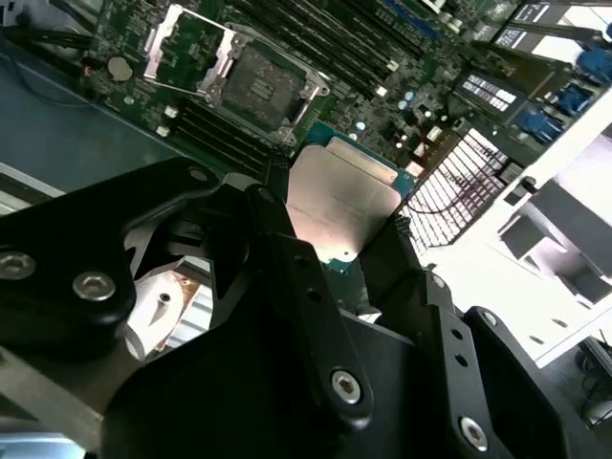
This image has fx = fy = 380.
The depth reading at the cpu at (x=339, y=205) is 14.3 cm.
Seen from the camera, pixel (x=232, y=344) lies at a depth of 6.9 cm.
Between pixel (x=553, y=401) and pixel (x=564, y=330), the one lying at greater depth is pixel (x=564, y=330).
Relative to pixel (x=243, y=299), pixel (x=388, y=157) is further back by 27.7 cm.
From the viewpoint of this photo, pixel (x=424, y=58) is 32.2 cm away.
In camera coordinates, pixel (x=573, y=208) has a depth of 35.3 cm.
